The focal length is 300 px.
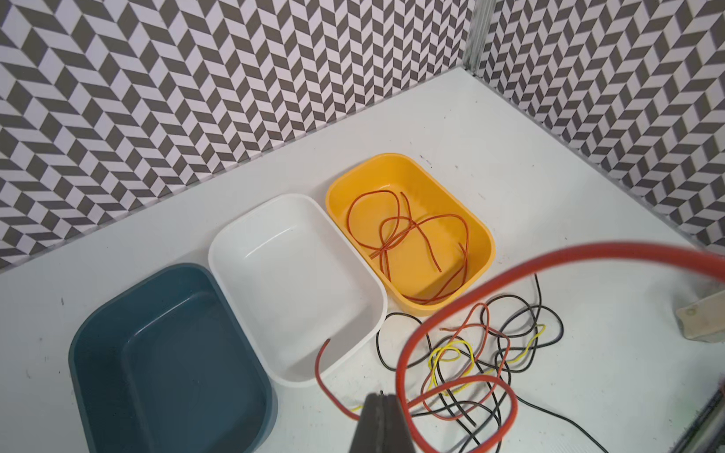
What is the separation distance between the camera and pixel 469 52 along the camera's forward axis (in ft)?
2.466

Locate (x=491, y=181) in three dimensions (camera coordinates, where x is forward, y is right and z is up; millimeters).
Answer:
(557, 245, 78)

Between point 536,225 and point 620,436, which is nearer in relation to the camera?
point 620,436

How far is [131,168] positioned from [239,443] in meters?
0.431

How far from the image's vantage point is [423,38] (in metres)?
0.659

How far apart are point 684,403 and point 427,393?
12.87 inches

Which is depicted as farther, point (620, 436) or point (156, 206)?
point (156, 206)

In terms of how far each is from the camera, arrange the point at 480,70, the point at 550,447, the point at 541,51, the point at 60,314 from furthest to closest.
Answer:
1. the point at 480,70
2. the point at 541,51
3. the point at 60,314
4. the point at 550,447

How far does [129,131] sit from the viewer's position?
0.467 meters

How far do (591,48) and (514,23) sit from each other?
6.87 inches

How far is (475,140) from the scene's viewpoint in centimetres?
61.4

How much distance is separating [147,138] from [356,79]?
1.299ft

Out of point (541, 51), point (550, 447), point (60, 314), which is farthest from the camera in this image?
point (541, 51)

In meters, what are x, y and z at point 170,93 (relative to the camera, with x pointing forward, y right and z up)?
(0.464, -0.292, 0.188)

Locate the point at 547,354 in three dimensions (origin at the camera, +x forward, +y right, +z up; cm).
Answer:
(39.1, 25.2, -16.2)

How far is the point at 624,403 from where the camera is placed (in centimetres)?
35.6

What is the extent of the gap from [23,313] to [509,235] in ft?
2.439

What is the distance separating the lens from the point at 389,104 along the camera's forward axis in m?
0.676

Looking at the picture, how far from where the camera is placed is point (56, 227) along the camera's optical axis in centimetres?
48.4

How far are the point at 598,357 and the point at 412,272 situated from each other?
268 millimetres

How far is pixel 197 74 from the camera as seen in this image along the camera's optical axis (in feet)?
1.538

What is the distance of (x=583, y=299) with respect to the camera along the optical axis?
0.431 metres

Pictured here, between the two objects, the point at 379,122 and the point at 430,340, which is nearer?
the point at 430,340
